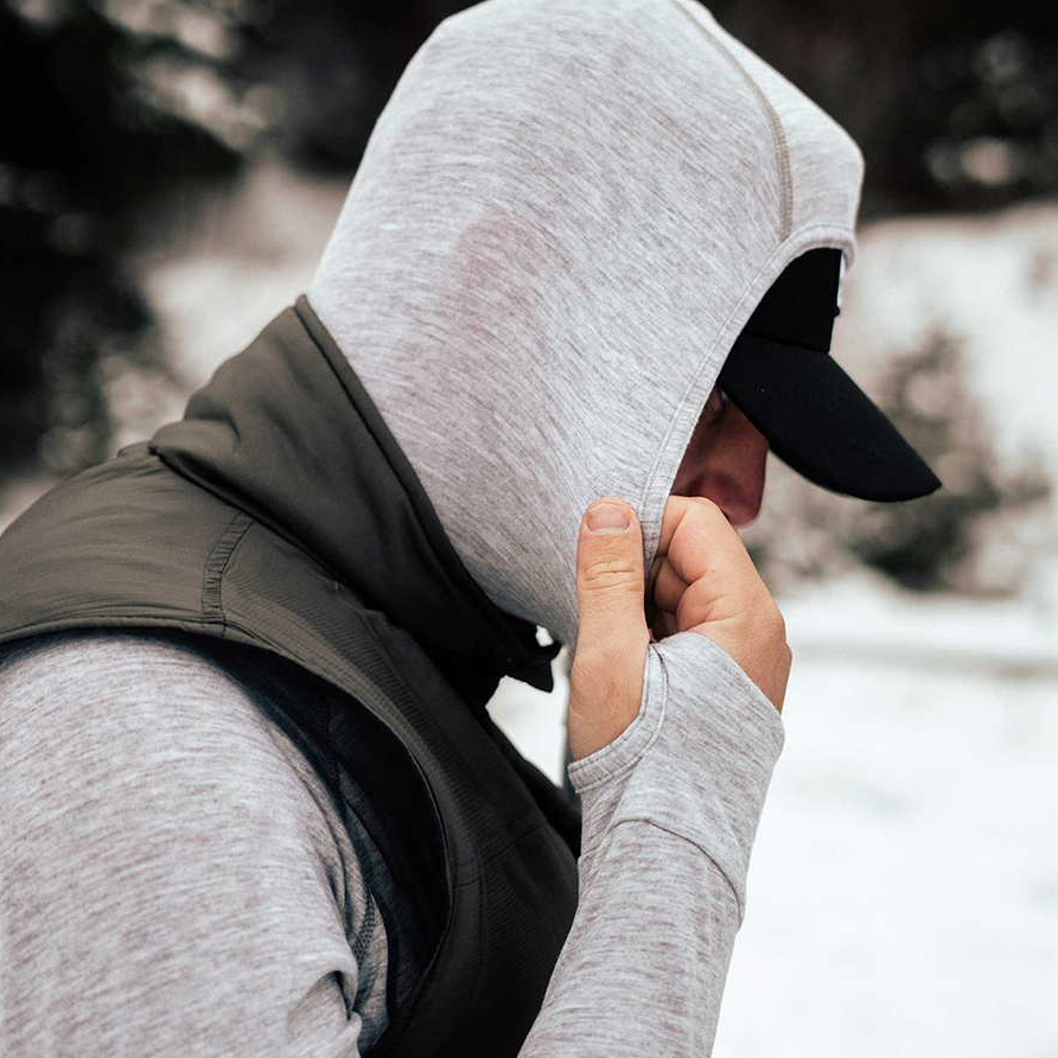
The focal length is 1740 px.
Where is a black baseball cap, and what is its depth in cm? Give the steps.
Pixel: (817, 392)
Opposite edges: (765, 294), (877, 501)
Size in pixels = sqrt((877 - 765)^2 + (501 - 294)^2) = 235 px
True size: about 9.3 cm
Depth = focal length * true size / size in pixels = 1740 * 9.3 / 235 = 68.9 cm
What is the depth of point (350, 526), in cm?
60.4
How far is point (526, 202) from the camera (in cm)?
64.4
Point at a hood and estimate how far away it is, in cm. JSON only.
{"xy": [568, 260], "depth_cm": 64.6}
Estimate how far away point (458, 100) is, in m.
0.664
